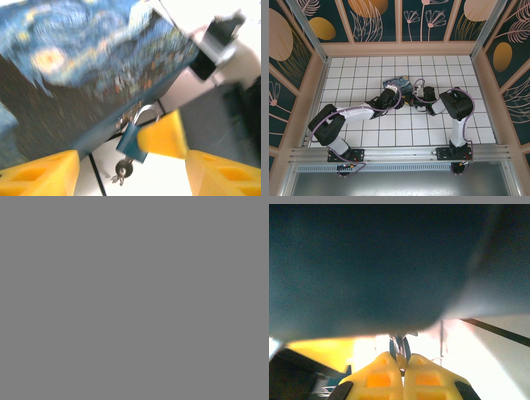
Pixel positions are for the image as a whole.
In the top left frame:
Input: Next: pixel (128, 183) or pixel (89, 148), which is closer to the camera?
Output: pixel (89, 148)
Input: Next: pixel (191, 127) or pixel (138, 13), which is closer to the camera?
Output: pixel (191, 127)
Input: Next: pixel (156, 135) or pixel (190, 43), which is closer to the camera?
Output: pixel (156, 135)
Input: How far away from the viewer does the padlock at (131, 143) sit?
Output: 123 mm
Input: What's the camera's distance to the key at (123, 169)?
Output: 134 mm
